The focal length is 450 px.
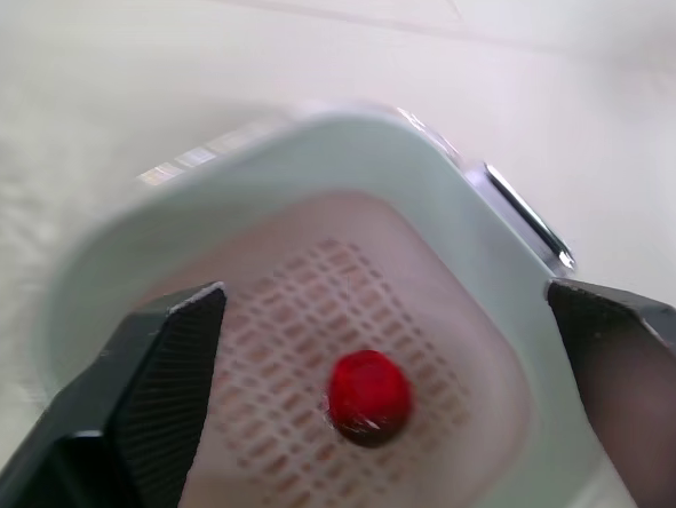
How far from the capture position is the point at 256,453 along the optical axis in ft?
0.552

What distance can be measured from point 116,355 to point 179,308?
0.014 m

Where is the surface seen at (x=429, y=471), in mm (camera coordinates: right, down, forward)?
(34, 82, 167)

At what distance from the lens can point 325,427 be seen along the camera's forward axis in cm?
17.3

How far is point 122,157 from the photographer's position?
22.0cm

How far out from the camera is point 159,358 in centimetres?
6.6

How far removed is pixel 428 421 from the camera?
0.570 feet

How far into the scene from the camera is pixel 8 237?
0.645 ft

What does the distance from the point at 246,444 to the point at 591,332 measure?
0.435 feet

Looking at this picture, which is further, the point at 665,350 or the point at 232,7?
the point at 232,7

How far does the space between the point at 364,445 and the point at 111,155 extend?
0.177m

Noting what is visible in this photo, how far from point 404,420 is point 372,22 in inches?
9.44

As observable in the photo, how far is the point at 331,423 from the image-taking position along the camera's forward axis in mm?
174

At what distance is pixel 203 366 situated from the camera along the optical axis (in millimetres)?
83

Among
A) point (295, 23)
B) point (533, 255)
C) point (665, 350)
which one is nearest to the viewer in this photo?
point (665, 350)

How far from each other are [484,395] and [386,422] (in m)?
0.041

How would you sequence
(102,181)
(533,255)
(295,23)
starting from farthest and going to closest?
(295,23) → (102,181) → (533,255)

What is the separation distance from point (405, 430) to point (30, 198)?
0.193m

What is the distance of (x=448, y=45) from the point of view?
0.284 metres

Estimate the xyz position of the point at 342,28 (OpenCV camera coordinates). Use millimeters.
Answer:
(3, -140, 281)

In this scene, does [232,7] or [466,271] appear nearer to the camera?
[466,271]

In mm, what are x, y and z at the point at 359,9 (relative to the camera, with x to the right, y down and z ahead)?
(14, -157, 291)
